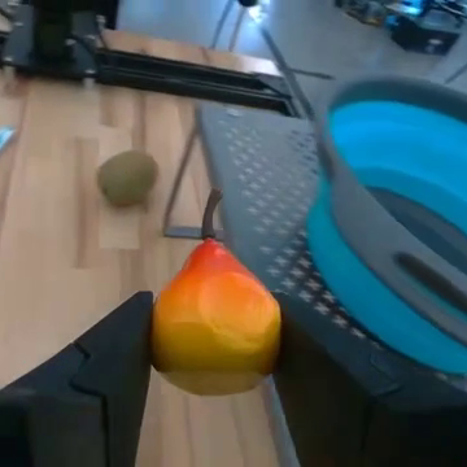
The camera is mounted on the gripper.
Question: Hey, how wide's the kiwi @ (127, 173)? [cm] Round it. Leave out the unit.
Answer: 6

